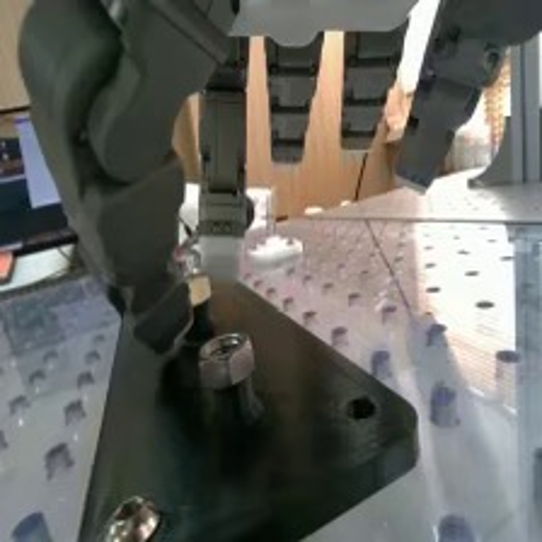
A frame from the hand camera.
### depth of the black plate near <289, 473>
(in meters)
~0.064 m

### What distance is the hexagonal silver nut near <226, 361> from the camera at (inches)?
~3.0 in

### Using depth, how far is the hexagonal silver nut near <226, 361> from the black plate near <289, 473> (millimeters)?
~23 mm

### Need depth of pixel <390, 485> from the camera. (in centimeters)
~6.5 cm

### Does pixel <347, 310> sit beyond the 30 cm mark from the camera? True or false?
false

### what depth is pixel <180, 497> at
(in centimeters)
~6.4 cm

